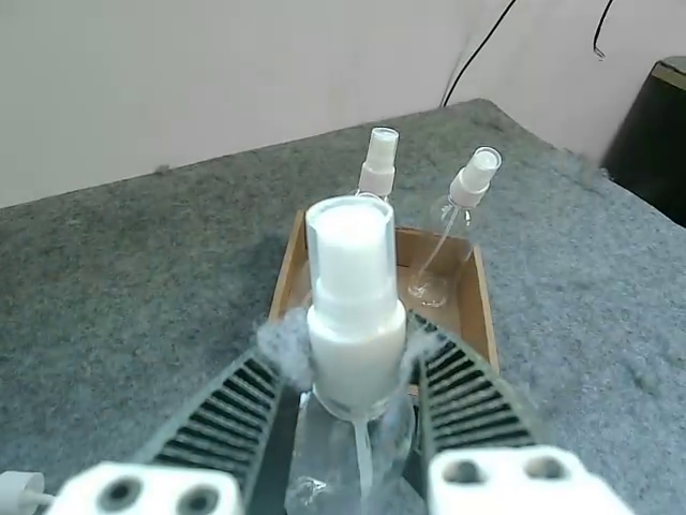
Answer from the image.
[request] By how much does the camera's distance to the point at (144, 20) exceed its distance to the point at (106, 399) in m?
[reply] Just about 0.081 meters.
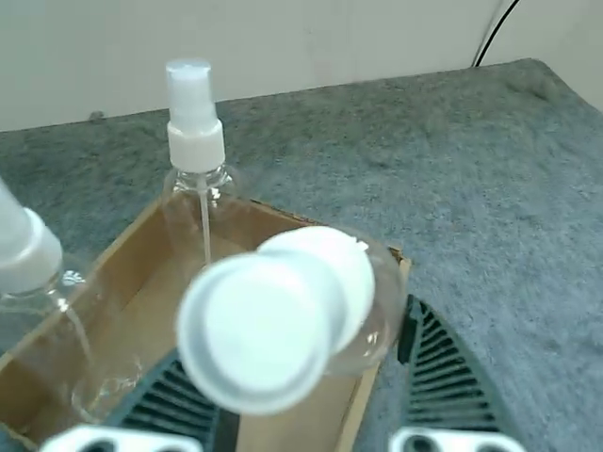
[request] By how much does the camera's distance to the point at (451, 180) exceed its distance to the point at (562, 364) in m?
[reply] Just about 0.103 meters.
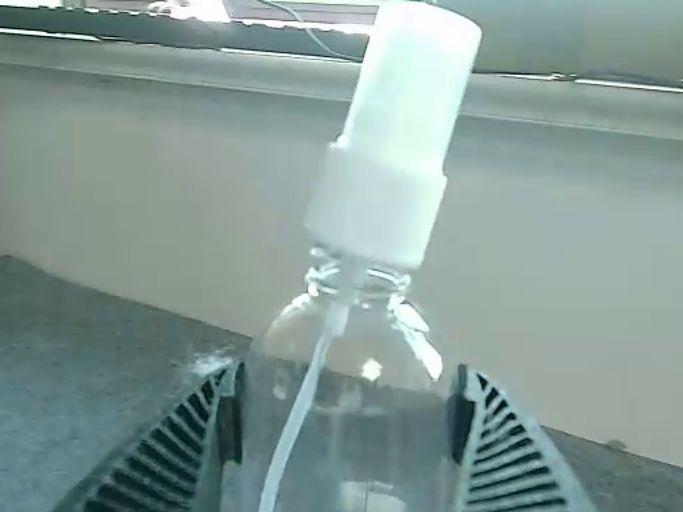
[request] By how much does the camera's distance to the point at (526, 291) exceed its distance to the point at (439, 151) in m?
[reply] Just about 0.368 meters.
